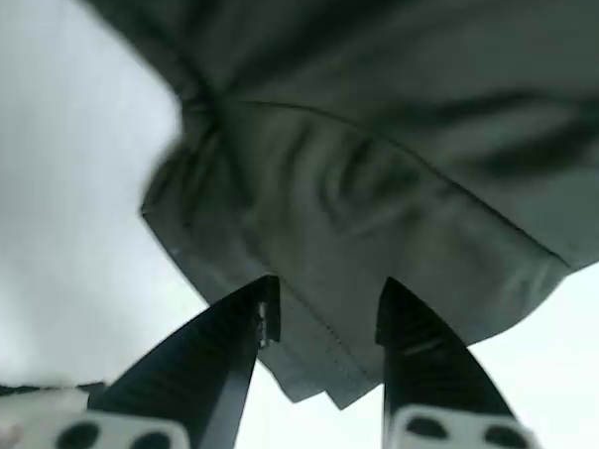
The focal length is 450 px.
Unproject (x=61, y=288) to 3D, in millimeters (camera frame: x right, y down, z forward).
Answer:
(-96, 26, 183)

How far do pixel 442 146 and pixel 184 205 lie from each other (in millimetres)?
93

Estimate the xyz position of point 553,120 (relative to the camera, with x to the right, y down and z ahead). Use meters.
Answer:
(0.082, -0.034, 0.144)

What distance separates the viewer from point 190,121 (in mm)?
149

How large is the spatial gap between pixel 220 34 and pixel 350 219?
0.075 meters

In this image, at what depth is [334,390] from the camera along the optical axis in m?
0.201

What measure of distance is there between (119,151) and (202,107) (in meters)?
0.034

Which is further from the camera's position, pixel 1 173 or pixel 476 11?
pixel 1 173

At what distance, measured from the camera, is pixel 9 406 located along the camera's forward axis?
0.205 meters

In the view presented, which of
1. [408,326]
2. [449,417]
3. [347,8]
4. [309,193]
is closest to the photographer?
[449,417]

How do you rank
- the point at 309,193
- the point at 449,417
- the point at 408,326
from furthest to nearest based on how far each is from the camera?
the point at 309,193
the point at 408,326
the point at 449,417

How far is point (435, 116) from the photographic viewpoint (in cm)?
14.6

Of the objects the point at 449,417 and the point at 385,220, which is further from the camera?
the point at 385,220

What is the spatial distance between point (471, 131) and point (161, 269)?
0.124 metres

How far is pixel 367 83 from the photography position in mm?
143

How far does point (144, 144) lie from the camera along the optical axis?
153 mm

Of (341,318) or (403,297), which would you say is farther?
(341,318)

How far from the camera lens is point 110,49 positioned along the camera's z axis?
14.0cm

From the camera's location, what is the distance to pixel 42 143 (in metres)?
0.155

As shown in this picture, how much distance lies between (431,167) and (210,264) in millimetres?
90

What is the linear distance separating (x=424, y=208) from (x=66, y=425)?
0.410 feet

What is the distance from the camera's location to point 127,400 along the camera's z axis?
83 millimetres

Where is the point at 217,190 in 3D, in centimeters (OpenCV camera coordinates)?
(-2.9, -1.2, 16.0)
